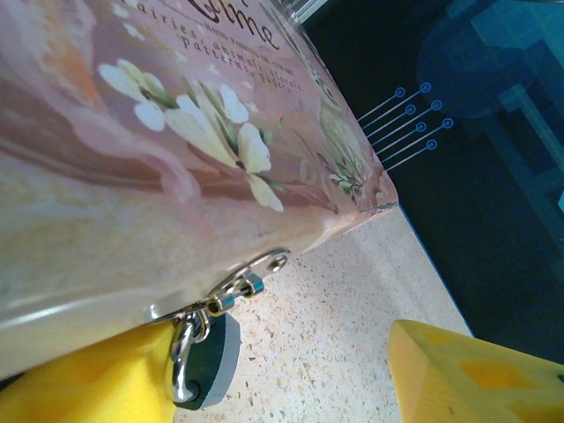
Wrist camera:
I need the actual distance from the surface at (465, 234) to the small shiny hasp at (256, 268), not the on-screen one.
60.3 centimeters

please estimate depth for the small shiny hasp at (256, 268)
8.1 centimeters

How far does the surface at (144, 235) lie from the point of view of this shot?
5.6 centimeters

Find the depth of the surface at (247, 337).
16.3 centimeters

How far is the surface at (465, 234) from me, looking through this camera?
58.9 centimeters

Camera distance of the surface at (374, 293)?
31.0 centimeters

